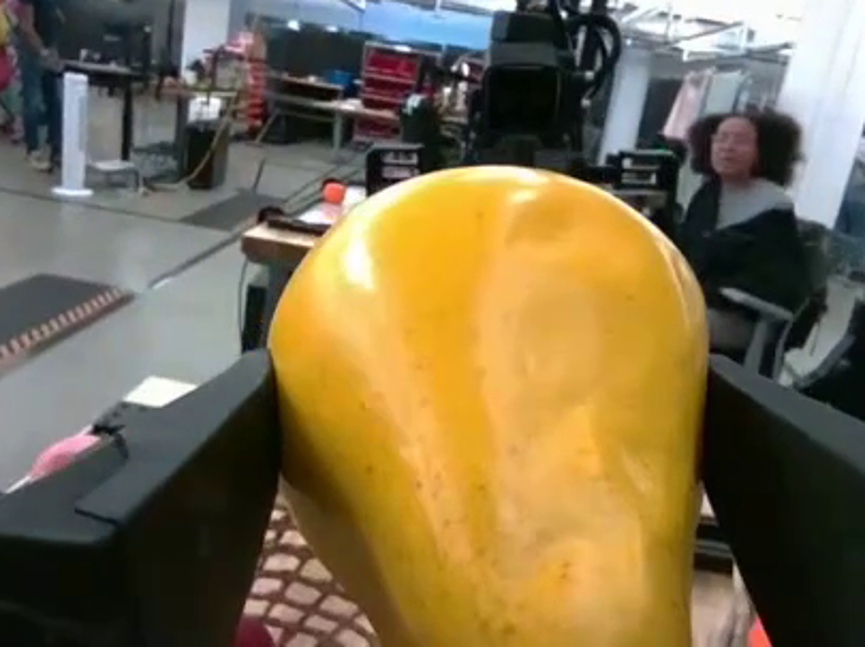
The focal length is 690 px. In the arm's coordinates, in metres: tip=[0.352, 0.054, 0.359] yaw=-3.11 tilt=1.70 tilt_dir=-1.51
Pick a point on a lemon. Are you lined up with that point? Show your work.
Lemon: at (485, 402)
Spot straight below the gripper: (501, 389)
Error right in the picture ≈ -0.005 m
Error up in the picture ≈ -0.024 m
Picture right, in the arm's axes = (cos(yaw), sin(yaw)) = (cos(-3.11), sin(-3.11)) = (-1.000, -0.032)
Picture up, in the arm's axes = (-sin(yaw), cos(yaw)) = (0.032, -1.000)
Move = error right × picture right + error up × picture up = -0.005 × (-1.000, -0.032) + (-0.024) × (0.032, -1.000) = (0.004, 0.024) m
New position = tip + move = (0.352, 0.054) + (0.004, 0.024) = (0.356, 0.078) m
Distance to move = √(0.004² + 0.024²) = 0.024 m
Lined up (within 0.02 m)? 0.024 ≥ 0.02, so no
